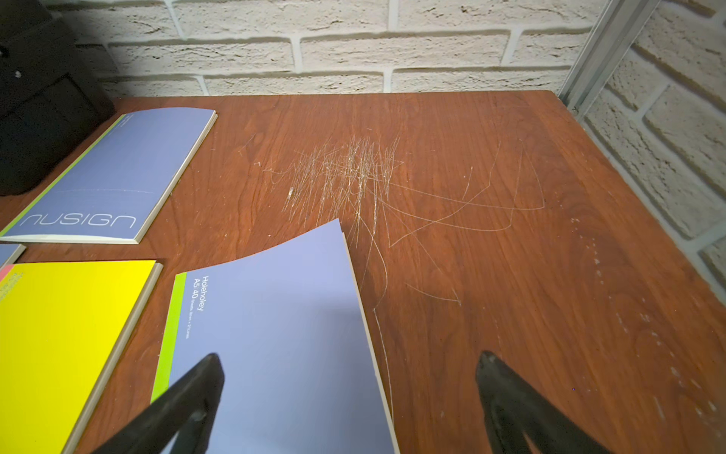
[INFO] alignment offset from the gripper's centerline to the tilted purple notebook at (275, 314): 2.4 inches to the left, 2.2 inches down
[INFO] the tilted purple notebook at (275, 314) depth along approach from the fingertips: 3.2 inches
